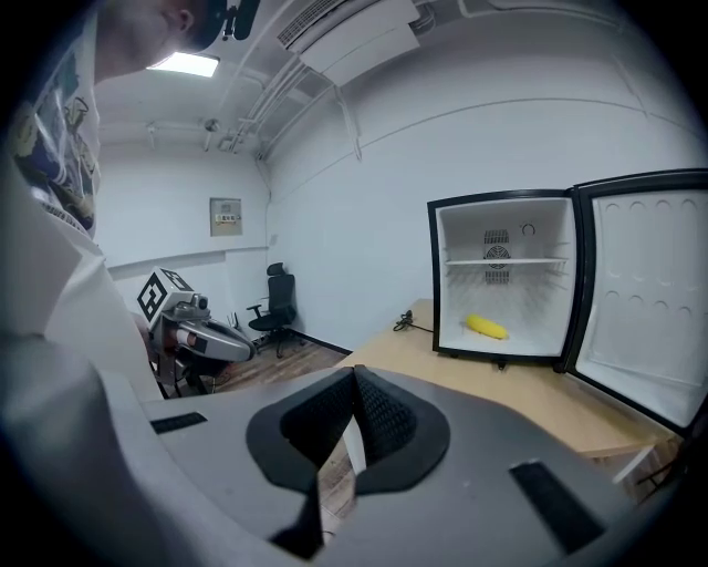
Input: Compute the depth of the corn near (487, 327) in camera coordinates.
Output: 18.1 in.
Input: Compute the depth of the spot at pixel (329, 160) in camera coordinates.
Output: 60.4 in.
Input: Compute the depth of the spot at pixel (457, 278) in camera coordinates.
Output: 23.5 in.
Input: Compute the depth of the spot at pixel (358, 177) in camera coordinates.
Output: 54.0 in.
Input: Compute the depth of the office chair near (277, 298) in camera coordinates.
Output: 90.1 in.
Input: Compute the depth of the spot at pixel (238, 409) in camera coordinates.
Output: 1.9 in.
